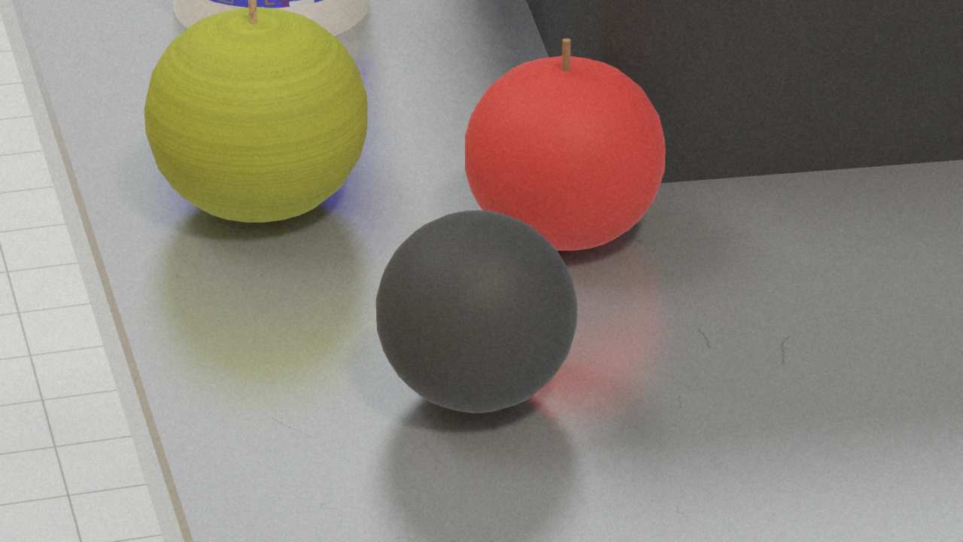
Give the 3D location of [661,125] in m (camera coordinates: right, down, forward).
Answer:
(0.057, -0.046, 1.044)

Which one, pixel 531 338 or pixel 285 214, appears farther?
pixel 285 214

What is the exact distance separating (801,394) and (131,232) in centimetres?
22.0

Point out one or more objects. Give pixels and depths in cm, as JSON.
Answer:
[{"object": "ball", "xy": [476, 311], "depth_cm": 90.3}]

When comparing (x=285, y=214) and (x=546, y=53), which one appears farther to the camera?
(x=546, y=53)

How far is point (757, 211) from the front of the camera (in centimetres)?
103.9

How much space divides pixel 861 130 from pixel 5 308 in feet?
4.284

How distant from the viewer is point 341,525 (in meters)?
0.891

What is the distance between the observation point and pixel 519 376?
912mm

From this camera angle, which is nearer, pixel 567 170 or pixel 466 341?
pixel 466 341

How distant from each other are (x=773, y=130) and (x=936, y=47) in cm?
5.7

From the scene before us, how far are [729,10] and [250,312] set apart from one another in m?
0.178

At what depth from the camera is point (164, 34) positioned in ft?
3.756

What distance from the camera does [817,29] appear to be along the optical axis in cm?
103.5

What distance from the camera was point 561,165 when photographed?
38.64 inches

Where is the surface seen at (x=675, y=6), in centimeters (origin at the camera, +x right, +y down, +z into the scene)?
(6.0, -8.2, 102.3)

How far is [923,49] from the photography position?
1.045m

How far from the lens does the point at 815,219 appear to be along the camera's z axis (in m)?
1.034
